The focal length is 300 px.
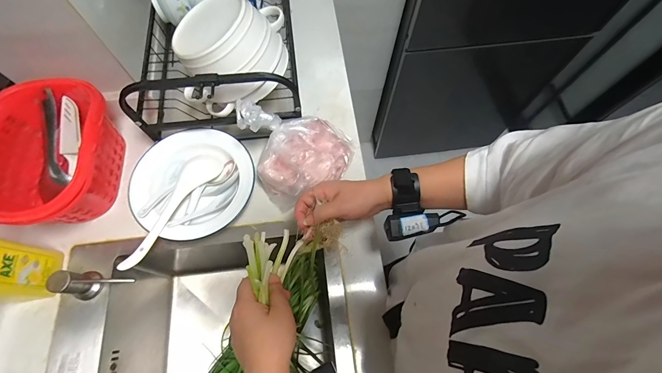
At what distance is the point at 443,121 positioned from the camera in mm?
1429

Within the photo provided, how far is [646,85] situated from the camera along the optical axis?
93.7 cm

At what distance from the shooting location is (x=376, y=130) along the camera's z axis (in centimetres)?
141.2

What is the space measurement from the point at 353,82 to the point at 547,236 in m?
1.022

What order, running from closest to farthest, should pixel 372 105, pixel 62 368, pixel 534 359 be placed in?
pixel 534 359 < pixel 62 368 < pixel 372 105

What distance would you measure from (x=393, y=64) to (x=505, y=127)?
2.551ft

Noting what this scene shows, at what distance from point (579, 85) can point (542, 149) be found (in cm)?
125.5

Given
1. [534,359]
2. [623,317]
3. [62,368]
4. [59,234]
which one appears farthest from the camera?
[59,234]

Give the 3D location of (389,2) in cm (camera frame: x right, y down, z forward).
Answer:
(15.6, -48.7, 79.8)

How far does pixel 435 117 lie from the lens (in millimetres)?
1408

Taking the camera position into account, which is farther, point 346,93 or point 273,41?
point 346,93

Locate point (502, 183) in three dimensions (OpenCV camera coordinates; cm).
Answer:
(19.7, -0.3, 34.6)

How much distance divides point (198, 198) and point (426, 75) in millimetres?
1056

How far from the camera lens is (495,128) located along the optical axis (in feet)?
4.887

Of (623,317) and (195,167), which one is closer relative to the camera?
(623,317)

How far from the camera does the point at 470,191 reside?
0.377m

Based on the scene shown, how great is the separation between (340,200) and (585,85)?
1.384 m

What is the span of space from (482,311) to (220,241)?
0.412m

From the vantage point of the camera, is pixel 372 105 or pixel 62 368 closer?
pixel 62 368

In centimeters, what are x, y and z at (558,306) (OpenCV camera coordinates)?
(13.6, 7.1, 18.0)

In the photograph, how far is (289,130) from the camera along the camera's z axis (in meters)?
0.495

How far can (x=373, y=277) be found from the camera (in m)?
0.488

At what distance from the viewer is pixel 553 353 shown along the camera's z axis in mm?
172
